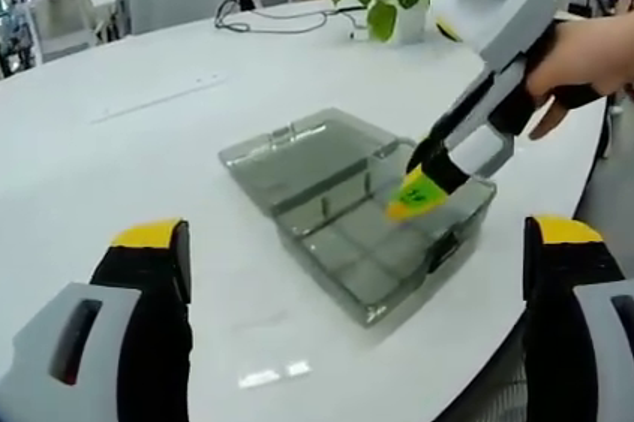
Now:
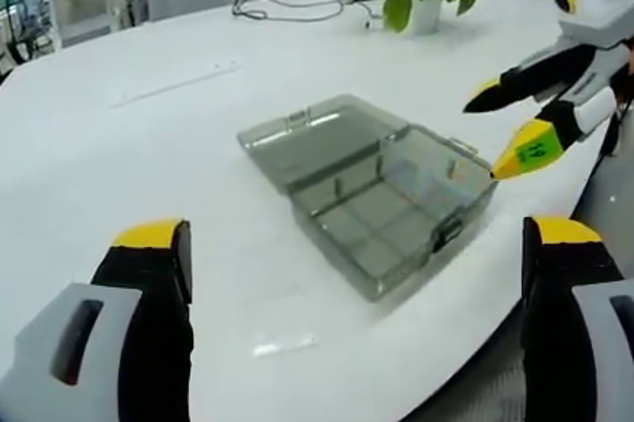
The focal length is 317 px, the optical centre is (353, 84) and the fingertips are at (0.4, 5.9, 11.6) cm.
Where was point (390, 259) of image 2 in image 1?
[382, 282]
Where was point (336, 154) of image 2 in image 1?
[323, 173]
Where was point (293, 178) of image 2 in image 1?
[278, 200]
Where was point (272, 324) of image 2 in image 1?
[260, 352]
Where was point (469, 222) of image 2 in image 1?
[465, 239]
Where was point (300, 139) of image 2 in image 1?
[284, 156]
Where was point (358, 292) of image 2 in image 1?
[350, 318]
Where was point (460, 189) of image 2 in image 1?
[454, 204]
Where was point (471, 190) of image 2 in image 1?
[466, 205]
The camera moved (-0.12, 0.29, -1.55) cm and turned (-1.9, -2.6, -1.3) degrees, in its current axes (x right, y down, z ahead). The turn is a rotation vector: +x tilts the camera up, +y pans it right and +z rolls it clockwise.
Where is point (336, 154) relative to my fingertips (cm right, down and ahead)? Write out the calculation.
Same point in image 1: (323, 173)
Lens distortion: small
Corrected for the turn = (323, 173) rotated by (1.9, 2.6, 1.3) degrees = (336, 161)
Parallax in y = 161 - 154 = 7 px, too small to triangulate
Depth ≈ 31.7 cm
Right of the camera ≈ -1.8 cm
Down from the camera ≈ 7.2 cm
From the fingertips = (right, down, depth) - fingertips = (-1.8, 7.2, 31.7) - (0.4, 5.9, 11.6) = (-2.2, 1.3, 20.1) cm
Is that point where the fingertips would close? no
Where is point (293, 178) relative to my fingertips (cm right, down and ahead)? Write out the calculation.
Same point in image 1: (278, 200)
Lens distortion: small
Corrected for the turn = (278, 200) rotated by (1.9, 2.6, 1.3) degrees = (291, 186)
Parallax in y = 186 - 178 = 8 px, too small to triangulate
Depth ≈ 28.2 cm
Right of the camera ≈ -5.7 cm
Down from the camera ≈ 8.8 cm
From the fingertips = (right, down, depth) - fingertips = (-5.7, 8.8, 28.2) - (0.4, 5.9, 11.6) = (-6.1, 2.9, 16.6) cm
Is that point where the fingertips would close? no
